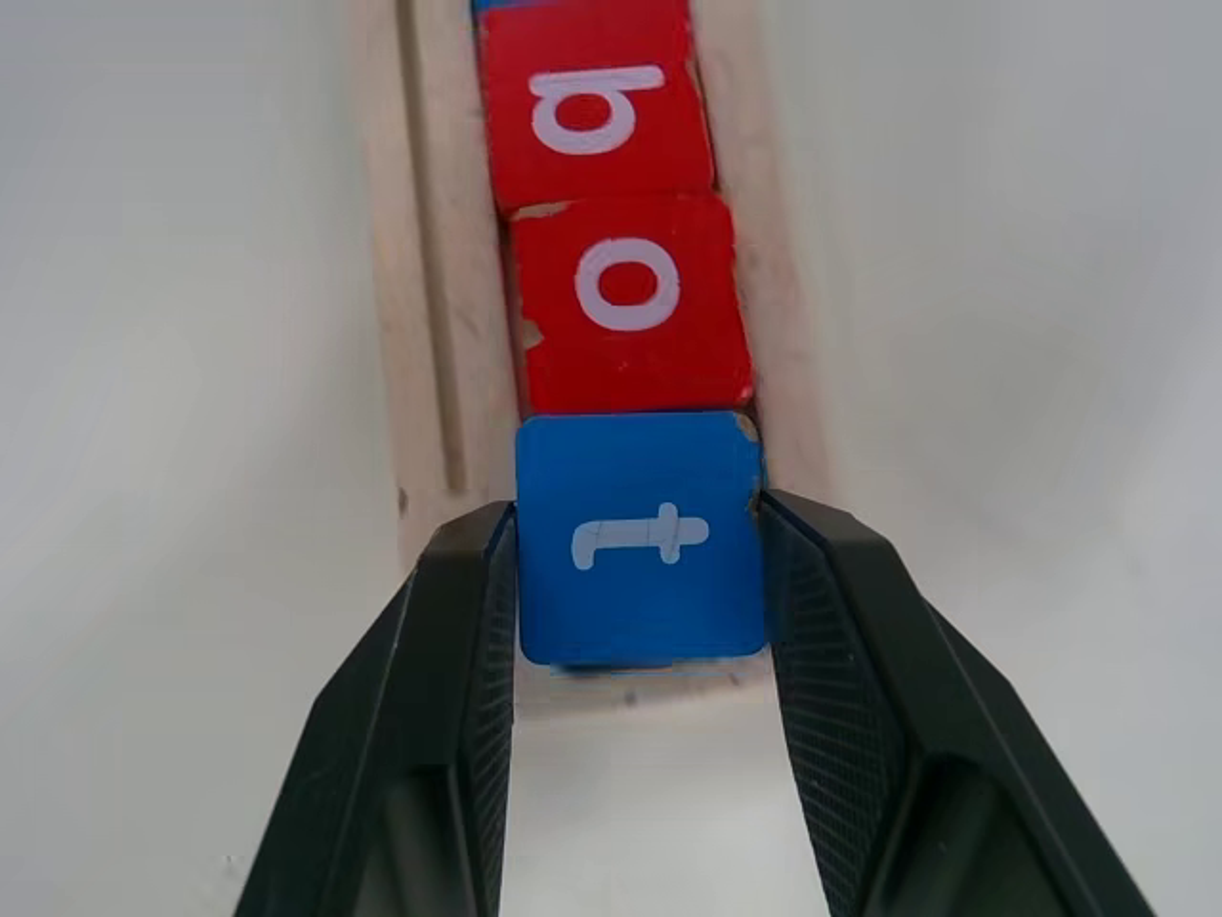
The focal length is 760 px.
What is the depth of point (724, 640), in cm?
9.4
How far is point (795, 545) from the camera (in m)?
0.081
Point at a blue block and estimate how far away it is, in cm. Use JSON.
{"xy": [659, 583], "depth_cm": 9.4}
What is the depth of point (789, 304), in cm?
11.4
